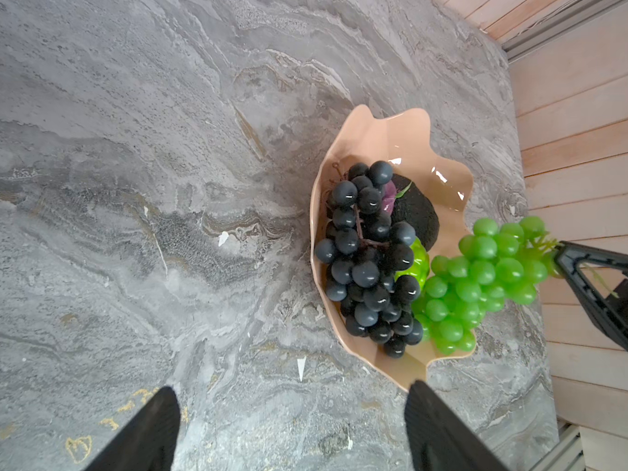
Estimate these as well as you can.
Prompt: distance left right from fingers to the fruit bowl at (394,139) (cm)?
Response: Right: 11.4cm.

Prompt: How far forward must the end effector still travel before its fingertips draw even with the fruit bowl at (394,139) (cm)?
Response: 27.2cm.

